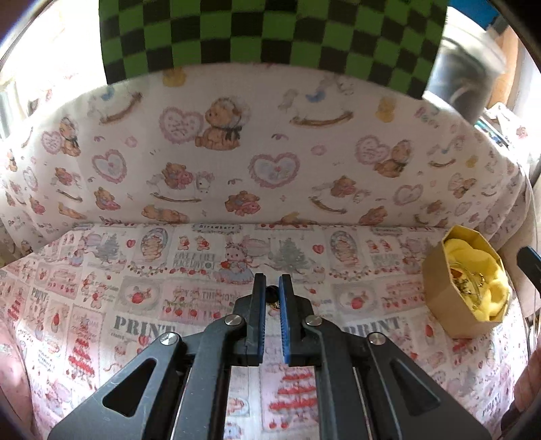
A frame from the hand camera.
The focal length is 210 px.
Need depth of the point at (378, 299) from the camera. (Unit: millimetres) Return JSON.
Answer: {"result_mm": 152}
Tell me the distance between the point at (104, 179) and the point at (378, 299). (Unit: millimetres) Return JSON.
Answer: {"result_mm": 253}
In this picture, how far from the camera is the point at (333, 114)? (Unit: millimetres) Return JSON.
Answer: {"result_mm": 112}
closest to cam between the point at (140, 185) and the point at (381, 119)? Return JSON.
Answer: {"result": "point at (381, 119)"}
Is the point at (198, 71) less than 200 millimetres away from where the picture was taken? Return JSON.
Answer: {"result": true}
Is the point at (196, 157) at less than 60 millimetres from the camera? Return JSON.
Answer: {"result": false}
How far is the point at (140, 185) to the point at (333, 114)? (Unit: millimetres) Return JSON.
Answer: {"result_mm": 151}
